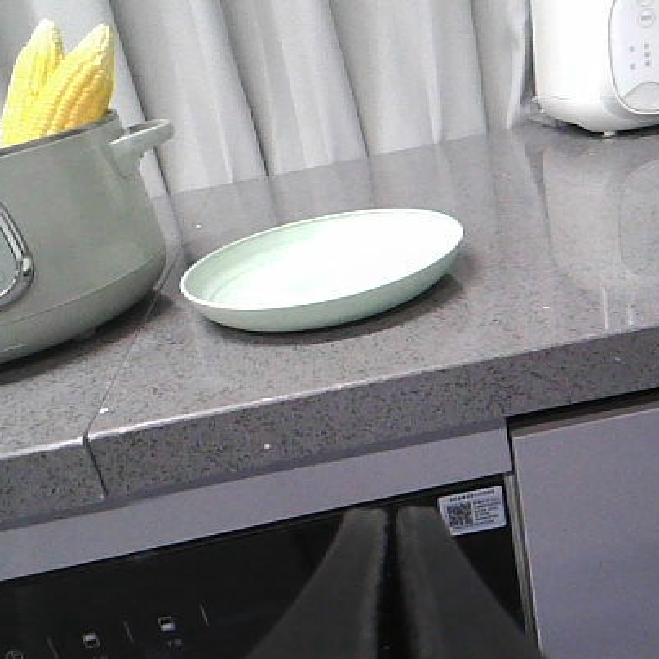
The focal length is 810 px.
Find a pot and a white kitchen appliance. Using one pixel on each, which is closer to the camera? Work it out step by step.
Pot: pixel (10, 248), depth: about 49.4 cm
White kitchen appliance: pixel (619, 64), depth: about 80.4 cm
Comparison: 49.4 < 80.4
Closer: pot
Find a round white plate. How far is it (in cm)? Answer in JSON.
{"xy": [330, 269], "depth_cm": 60.3}
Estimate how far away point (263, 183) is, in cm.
99.1
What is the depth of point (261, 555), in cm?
49.6
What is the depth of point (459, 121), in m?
1.025
